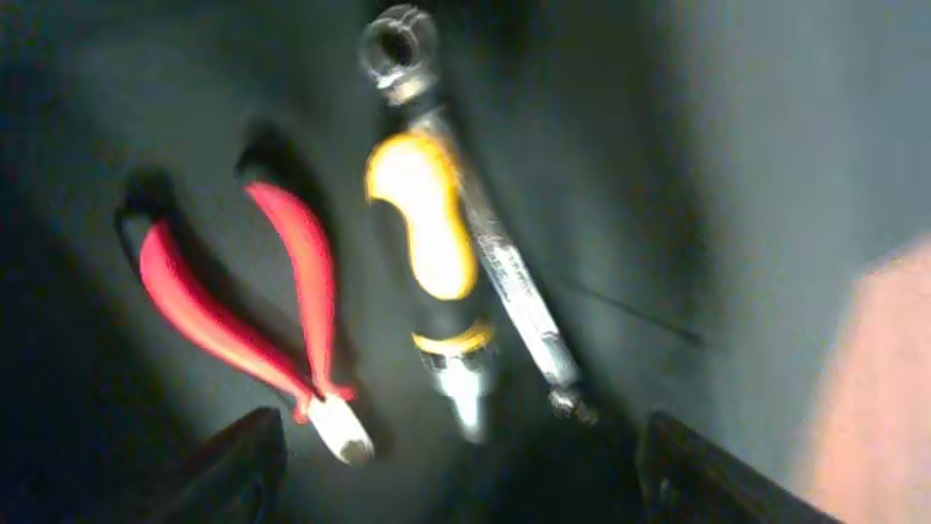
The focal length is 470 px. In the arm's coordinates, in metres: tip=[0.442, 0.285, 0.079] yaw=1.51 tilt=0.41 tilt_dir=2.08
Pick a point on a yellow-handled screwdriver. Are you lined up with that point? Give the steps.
Yellow-handled screwdriver: at (429, 249)
Spot straight below the gripper: (383, 313)
Gap right in the picture ≈ 0.009 m
Gap up in the picture ≈ 0.028 m
Picture right, in the arm's axes = (cos(yaw), sin(yaw)) = (cos(1.51), sin(1.51)) = (0.061, 0.998)
Picture up, in the arm's axes = (-sin(yaw), cos(yaw)) = (-0.998, 0.061)
Move = gap right * picture right + gap up * picture up = 0.009 * (0.061, 0.998) + 0.028 * (-0.998, 0.061) = (-0.027, 0.011) m
Goal = tip + move = (0.442, 0.285) + (-0.027, 0.011) = (0.415, 0.296) m
Distance to move = sqrt((-0.027)^2 + 0.011^2) = 0.029 m
Lined up (within 0.02 m)? 0.029 >= 0.02, so no
